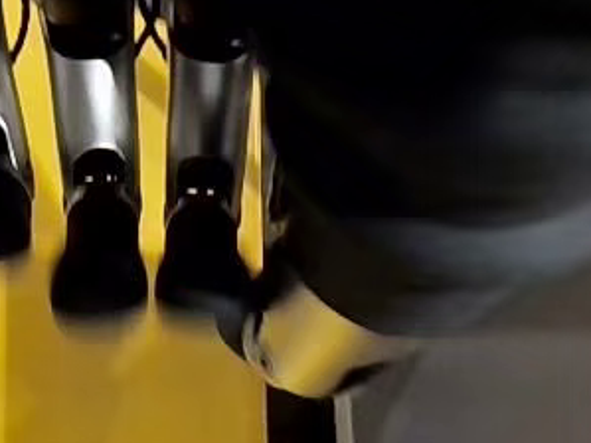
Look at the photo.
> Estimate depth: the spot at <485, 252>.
Approximately 7.1 cm.
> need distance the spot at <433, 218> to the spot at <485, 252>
Approximately 0.8 cm.
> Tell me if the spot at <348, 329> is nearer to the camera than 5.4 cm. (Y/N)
N.
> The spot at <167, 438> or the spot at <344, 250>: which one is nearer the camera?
The spot at <344, 250>.
